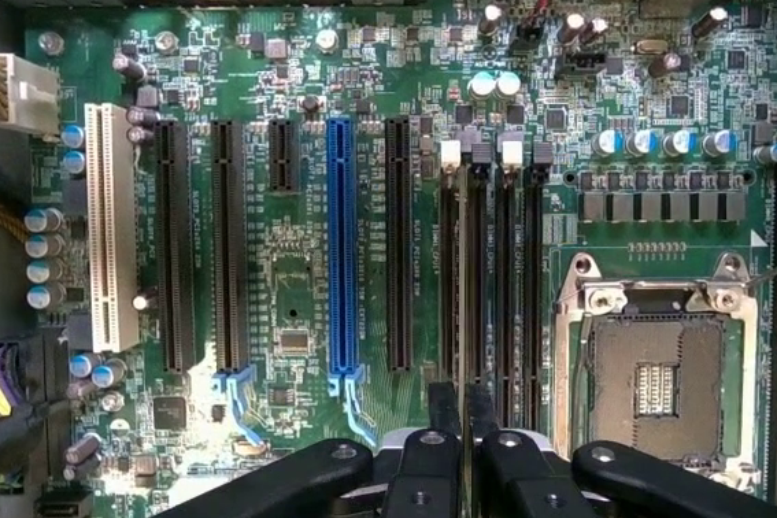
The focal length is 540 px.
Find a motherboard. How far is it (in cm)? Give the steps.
Position in the image: (356, 207)
Edges: (60, 269), (771, 228)
Size in pixels = √((771 - 60)² + (269 - 228)²) = 712 px
Physical size ≈ 26.3 cm
Depth = focal length × physical size / size in pixels = 540 × 26.3 / 712 = 19.9 cm
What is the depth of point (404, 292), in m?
0.191
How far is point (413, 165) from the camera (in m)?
0.196
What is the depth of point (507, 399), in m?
0.199
